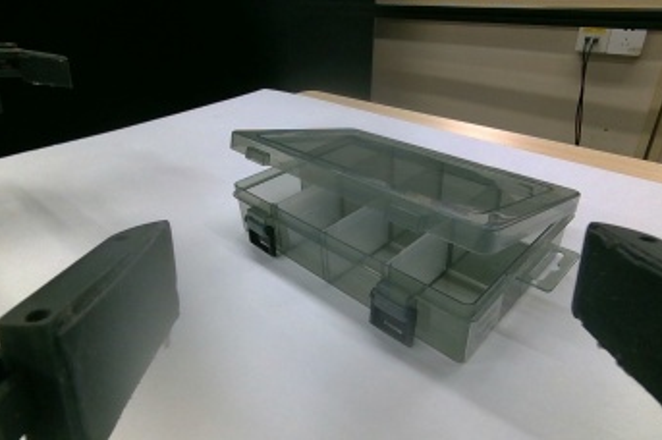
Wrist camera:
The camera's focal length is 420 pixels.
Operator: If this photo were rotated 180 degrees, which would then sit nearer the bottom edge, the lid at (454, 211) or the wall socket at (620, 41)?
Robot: the wall socket
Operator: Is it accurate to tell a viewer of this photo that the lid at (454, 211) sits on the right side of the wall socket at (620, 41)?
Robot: no
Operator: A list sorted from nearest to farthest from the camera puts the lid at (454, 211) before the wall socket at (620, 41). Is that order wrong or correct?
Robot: correct
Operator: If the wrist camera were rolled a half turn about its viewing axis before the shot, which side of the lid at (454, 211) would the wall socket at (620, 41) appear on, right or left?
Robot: left
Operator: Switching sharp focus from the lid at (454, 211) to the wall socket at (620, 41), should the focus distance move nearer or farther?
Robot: farther
